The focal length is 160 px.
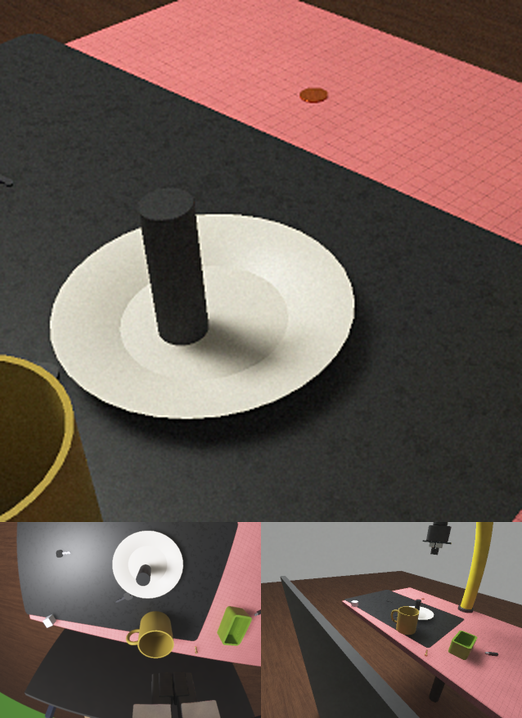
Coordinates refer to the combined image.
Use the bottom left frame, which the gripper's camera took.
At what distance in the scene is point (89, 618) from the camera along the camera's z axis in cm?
47.4

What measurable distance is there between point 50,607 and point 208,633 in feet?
1.699

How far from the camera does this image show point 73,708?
1.664 feet

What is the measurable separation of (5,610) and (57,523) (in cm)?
207.6

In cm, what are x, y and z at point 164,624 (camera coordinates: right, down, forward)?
(8.6, 1.2, 38.0)

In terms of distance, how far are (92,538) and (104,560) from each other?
0.067 m

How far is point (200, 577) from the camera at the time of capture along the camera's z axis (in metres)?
0.361

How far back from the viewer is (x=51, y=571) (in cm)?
40.6

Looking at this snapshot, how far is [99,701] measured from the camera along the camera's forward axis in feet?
1.836

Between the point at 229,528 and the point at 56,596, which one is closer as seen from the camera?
the point at 229,528

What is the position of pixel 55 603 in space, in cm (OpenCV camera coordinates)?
(-24.2, -5.4, 46.0)

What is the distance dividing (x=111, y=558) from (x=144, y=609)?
6.46 inches

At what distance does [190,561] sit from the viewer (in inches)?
13.56

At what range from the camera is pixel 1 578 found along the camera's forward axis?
1454 mm

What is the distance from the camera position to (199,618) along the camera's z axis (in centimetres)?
42.2

